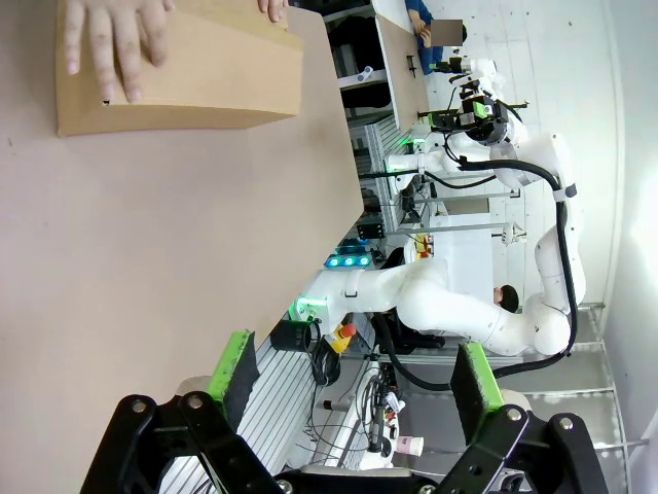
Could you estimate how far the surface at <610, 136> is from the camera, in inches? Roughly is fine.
94 inches
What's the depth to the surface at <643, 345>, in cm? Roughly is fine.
228 centimeters
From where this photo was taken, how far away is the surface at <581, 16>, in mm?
2013 millimeters
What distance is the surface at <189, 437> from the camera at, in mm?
90 millimeters
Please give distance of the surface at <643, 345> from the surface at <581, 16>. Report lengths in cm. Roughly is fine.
273 centimeters
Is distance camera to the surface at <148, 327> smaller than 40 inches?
Yes
